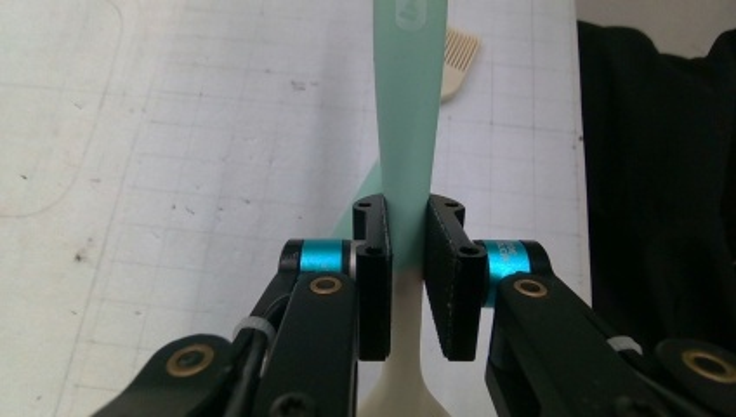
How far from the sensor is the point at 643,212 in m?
0.301

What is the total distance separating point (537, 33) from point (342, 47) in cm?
11.8

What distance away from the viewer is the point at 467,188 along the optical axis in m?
0.201

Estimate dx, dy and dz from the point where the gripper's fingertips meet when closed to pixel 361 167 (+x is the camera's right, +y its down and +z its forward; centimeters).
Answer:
(-1.3, -2.9, 9.1)

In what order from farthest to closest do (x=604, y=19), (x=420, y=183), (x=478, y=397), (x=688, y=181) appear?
(x=604, y=19)
(x=688, y=181)
(x=478, y=397)
(x=420, y=183)

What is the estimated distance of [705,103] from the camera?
12.05 inches

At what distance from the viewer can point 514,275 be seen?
0.242ft

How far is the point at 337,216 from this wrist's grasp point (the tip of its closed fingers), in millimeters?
87

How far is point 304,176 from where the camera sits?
0.665 feet

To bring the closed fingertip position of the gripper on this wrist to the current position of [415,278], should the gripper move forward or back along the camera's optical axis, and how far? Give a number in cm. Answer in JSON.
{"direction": "back", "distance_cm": 2.2}

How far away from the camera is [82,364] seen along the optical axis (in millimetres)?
178

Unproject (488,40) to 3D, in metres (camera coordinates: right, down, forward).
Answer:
(0.072, -0.100, 0.225)

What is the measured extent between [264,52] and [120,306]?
0.158m

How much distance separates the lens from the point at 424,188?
87 mm

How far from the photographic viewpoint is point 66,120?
0.696 ft

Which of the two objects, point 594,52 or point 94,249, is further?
point 594,52

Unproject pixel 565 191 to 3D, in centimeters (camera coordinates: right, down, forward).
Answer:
(10.5, -0.8, 20.0)

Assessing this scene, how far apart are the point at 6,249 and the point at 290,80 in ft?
0.565

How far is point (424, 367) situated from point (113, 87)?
9.08 inches

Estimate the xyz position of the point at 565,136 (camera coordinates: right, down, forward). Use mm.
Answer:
(109, -40, 209)

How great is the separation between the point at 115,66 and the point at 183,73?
4.1 centimetres

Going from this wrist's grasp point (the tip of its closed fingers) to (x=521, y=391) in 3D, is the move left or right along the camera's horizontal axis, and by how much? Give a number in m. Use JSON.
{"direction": "right", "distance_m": 0.017}

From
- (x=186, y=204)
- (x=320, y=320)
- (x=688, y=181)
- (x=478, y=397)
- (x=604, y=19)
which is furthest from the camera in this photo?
(x=604, y=19)

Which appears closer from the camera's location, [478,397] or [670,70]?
[478,397]

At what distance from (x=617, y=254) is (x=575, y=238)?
0.151 meters

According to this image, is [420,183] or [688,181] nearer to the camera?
[420,183]

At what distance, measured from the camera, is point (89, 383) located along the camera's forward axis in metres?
0.176
